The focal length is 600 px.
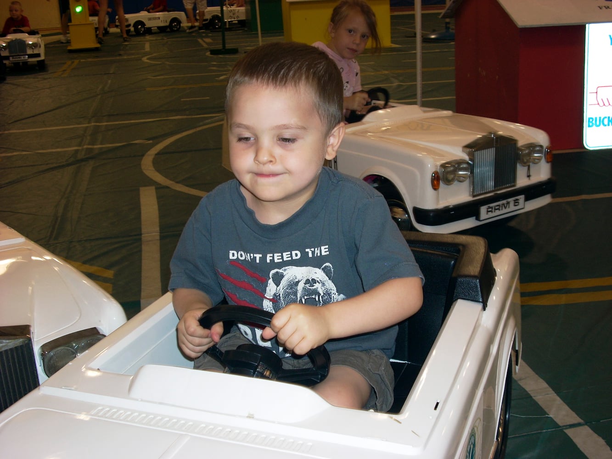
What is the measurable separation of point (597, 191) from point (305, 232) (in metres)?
3.27

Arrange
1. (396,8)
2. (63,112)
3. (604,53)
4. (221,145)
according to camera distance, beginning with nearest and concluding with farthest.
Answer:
(604,53) < (221,145) < (63,112) < (396,8)

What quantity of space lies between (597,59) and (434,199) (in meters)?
2.63

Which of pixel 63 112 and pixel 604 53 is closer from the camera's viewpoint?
pixel 604 53

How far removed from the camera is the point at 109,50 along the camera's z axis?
550 inches

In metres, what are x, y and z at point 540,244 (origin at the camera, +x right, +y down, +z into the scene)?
(1.30, 0.09, 3.32)

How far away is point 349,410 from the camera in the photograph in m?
1.01

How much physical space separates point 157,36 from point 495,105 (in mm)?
13515

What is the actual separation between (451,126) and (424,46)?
9243 mm

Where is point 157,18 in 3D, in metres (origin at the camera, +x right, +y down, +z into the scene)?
(-4.29, -6.09, 17.33)

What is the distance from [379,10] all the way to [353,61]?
8.25 metres

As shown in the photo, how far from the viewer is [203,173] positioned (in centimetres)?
497

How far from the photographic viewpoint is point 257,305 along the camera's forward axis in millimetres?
1477

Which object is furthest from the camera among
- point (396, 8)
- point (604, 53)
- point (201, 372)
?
point (396, 8)

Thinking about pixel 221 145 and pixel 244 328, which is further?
pixel 221 145

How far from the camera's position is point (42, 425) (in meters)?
1.03

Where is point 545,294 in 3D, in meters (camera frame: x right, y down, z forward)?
(1.11, 0.30, 2.77)

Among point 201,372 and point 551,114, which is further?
point 551,114

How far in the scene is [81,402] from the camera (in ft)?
3.59

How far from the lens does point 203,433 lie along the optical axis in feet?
3.24

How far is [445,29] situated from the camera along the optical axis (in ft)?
41.8

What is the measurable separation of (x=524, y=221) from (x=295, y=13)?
773cm

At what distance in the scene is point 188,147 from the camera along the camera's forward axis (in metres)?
5.82
